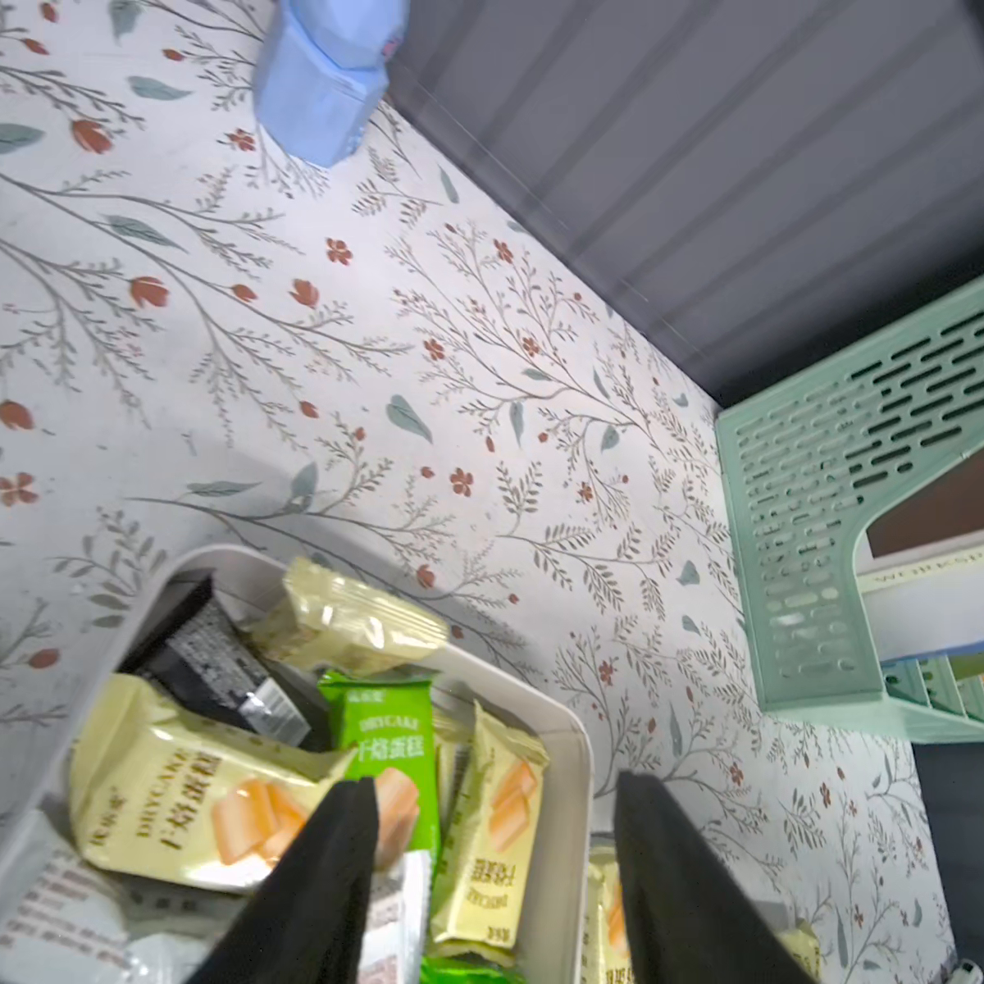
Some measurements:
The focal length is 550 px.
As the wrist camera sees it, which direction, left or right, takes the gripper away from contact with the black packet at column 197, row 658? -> right
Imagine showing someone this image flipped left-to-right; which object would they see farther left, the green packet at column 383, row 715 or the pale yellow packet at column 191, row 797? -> the green packet
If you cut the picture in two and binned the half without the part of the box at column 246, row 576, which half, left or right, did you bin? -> right
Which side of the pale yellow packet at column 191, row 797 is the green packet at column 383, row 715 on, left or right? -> right
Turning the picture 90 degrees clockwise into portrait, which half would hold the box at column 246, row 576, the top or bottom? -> top
